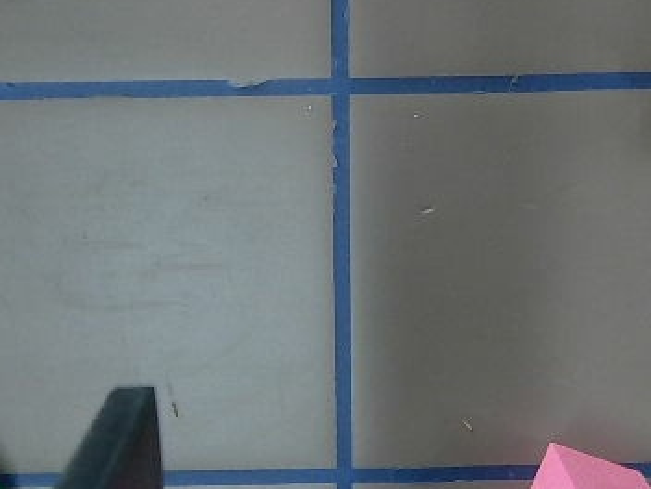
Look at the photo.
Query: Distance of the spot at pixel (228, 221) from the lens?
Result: 50.5 cm
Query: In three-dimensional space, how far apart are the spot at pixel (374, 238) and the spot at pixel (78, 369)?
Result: 19.3 cm
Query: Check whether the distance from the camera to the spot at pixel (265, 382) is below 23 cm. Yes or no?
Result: no
